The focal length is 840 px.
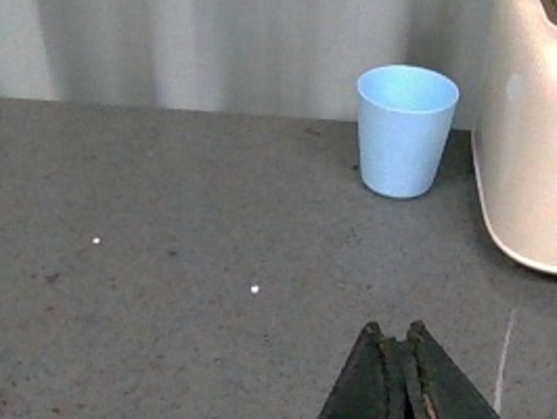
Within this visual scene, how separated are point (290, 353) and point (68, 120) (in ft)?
1.197

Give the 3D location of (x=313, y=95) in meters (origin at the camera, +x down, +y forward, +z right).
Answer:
(-0.104, 0.760, 0.032)

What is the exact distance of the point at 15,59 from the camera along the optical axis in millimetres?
771

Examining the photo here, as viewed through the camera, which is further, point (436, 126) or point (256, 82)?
point (256, 82)

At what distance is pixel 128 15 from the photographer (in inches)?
29.32

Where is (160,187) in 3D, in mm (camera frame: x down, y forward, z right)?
(-18, 664, -93)

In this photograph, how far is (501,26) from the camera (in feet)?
1.947

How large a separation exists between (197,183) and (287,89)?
0.491 ft

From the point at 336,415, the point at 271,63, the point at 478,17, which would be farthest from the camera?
the point at 271,63

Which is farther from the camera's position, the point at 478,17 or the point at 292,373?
the point at 478,17

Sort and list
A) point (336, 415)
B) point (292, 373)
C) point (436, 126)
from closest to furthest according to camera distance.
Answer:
point (336, 415)
point (292, 373)
point (436, 126)

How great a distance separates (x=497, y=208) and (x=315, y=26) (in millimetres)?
248

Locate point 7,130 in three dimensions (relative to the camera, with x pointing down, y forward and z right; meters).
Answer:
(-0.070, 0.747, -0.240)

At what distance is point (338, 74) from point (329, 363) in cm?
32.0

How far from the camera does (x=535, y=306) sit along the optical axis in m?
0.544

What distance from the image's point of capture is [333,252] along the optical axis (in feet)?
1.948

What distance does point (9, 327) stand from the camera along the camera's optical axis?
1.721ft

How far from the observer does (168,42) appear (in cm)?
74.4

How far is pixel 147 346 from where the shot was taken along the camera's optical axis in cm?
51.2

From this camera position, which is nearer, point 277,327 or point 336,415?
point 336,415

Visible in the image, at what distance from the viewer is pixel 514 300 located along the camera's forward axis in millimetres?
550

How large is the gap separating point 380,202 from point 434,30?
0.588ft

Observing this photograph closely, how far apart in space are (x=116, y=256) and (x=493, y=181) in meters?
0.269
